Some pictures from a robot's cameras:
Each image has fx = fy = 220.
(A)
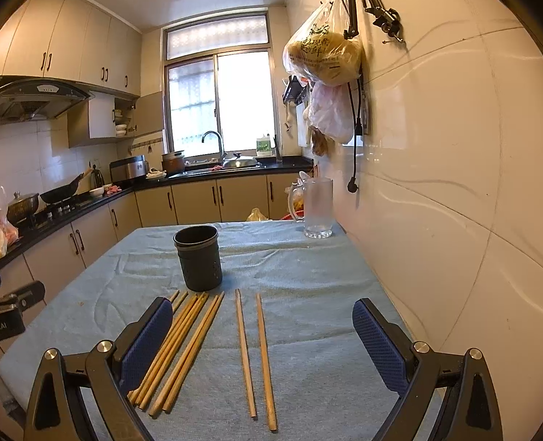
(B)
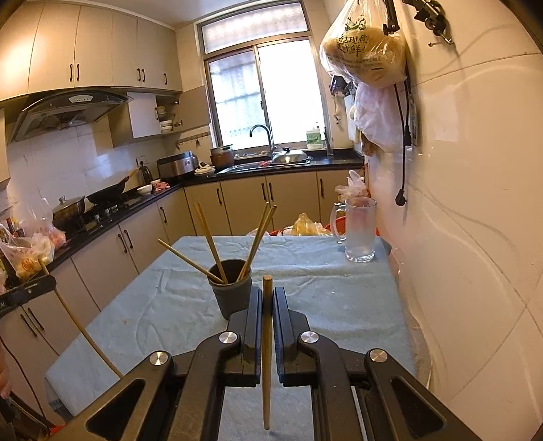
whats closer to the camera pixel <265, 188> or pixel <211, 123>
Looking at pixel <265, 188> and pixel <211, 123>, the camera sits closer to pixel <265, 188>.
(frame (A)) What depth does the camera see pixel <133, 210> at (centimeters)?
The z-distance from the camera to pixel <133, 210> is 156 cm.
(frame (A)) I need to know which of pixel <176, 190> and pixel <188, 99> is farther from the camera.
As for pixel <176, 190> and pixel <188, 99>, the farther away is pixel <188, 99>.
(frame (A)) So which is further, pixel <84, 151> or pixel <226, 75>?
Between pixel <226, 75> and pixel <84, 151>, the one that lies farther from the camera is pixel <226, 75>.
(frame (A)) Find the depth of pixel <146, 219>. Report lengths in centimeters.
The range from the camera to pixel <146, 219> is 165 cm.
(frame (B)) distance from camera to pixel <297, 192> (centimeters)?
The camera is separated from pixel <297, 192> by 158 cm.
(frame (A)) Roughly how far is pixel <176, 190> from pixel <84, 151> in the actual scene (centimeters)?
The actual distance between pixel <176, 190> and pixel <84, 151> is close to 107 cm.
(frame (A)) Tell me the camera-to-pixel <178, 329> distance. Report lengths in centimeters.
Pixel <178, 329> appears at a camera distance of 28 cm.
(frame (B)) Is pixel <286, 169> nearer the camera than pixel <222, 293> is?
no
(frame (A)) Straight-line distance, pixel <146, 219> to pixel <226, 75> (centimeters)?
The direct distance between pixel <146, 219> and pixel <226, 75> works out to 159 cm.
